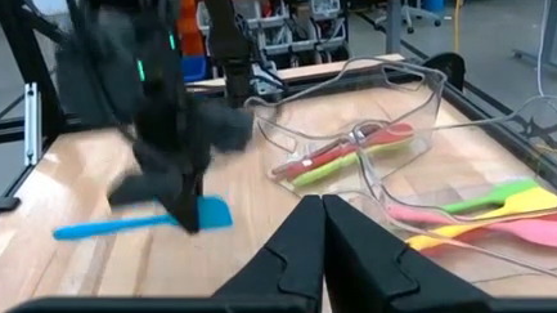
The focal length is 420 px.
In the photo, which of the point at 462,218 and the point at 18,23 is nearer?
the point at 462,218

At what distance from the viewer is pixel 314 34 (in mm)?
2457

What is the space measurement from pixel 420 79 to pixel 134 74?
661 millimetres

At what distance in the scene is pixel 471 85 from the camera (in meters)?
2.997

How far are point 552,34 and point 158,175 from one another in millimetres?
3329

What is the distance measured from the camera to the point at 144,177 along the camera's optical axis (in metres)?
0.360

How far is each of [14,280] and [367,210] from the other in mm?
409

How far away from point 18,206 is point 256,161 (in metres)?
0.346

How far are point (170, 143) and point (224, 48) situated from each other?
397 mm

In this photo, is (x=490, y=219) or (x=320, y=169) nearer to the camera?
(x=490, y=219)

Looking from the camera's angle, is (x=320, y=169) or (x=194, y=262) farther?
(x=320, y=169)

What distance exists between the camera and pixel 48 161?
2.315ft

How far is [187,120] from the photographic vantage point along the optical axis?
0.375 meters

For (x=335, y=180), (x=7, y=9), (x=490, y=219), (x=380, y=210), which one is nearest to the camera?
(x=490, y=219)

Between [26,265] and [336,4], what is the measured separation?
221.1 cm

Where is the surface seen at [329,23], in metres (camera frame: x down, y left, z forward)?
(-0.794, -0.309, 2.464)

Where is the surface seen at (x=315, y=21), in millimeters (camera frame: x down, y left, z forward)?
(-793, -219, 2415)

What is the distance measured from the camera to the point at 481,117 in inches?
25.98

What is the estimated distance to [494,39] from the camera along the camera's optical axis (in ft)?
12.549

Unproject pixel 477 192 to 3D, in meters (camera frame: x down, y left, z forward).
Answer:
(0.044, -0.245, 0.512)

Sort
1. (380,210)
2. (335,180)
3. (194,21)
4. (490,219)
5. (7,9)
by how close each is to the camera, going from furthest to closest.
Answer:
(194,21), (7,9), (335,180), (380,210), (490,219)

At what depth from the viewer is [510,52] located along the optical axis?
3.488 m

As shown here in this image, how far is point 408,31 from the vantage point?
420.5 centimetres
